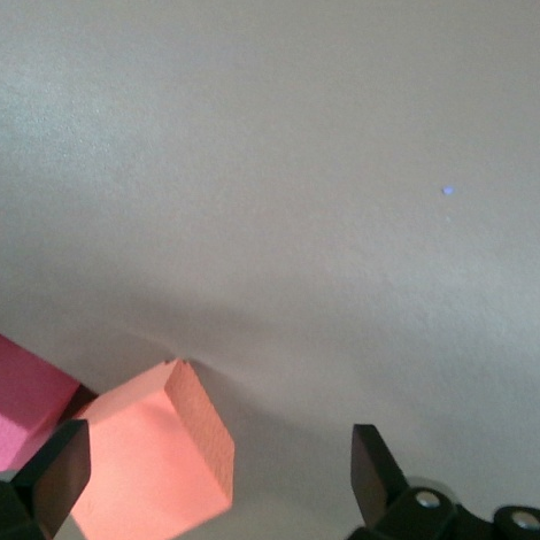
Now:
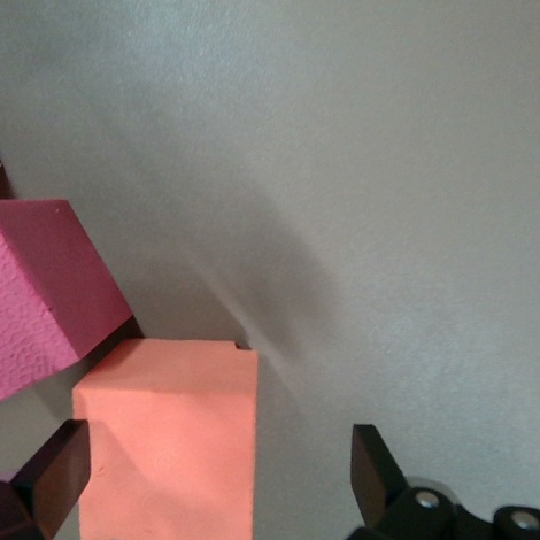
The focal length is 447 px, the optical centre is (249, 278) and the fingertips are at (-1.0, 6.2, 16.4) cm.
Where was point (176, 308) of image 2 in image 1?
[109, 360]
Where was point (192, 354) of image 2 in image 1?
[130, 386]
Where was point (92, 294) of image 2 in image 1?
[32, 383]
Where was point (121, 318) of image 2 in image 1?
[68, 390]
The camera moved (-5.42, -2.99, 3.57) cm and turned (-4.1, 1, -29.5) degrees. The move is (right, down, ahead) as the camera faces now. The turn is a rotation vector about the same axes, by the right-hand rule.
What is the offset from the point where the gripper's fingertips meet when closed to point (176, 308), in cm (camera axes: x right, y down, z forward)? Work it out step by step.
In image 1: (109, 360)
Lens distortion: small
Without the rotation = (109, 360) rotated by (4.1, -1, 29.5) degrees = (87, 248)
Shift in x = 87 - 176 = -89 px
Pixels from centre = 87 - 249 = -162 px
Depth = (focal length × move right - pixels from centre × move ahead) / shift = (447 × (-5.42) - (-162) × 3.57) / (-89) = (-2422.74 - (-578.34)) / (-89) = -1844.4 / (-89) = 20.7 cm
Right of the camera = (x - centre x) × depth / focal length = (176 - 249) × 20.7 / 447 = -3.4 cm
Down from the camera = (y - centre y) × depth / focal length = (308 - 278) × 20.7 / 447 = 1.4 cm
From the fingertips = (right, down, depth) - fingertips = (-3.4, 1.4, 20.7) - (-1.0, 6.2, 16.4) = (-2.4, -4.8, 4.3) cm
Between the fingers? no
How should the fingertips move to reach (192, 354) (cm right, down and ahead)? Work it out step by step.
In image 1: (130, 386)
Lens distortion: small
Without the rotation = (130, 386) rotated by (4.1, -1, 29.5) degrees = (93, 281)
Shift in x = 93 - 192 = -99 px
Pixels from centre = 93 - 249 = -156 px
Depth = (focal length × move right - pixels from centre × move ahead) / shift = (447 × (-5.42) - (-156) × 3.57) / (-99) = (-2422.74 - (-556.92)) / (-99) = -1865.82 / (-99) = 18.8 cm
Right of the camera = (x - centre x) × depth / focal length = (192 - 249) × 18.8 / 447 = -2.4 cm
Down from the camera = (y - centre y) × depth / focal length = (354 - 278) × 18.8 / 447 = 3.2 cm
From the fingertips = (right, down, depth) - fingertips = (-2.4, 3.2, 18.8) - (-1.0, 6.2, 16.4) = (-1.4, -3.0, 2.4) cm
Between the fingers? no
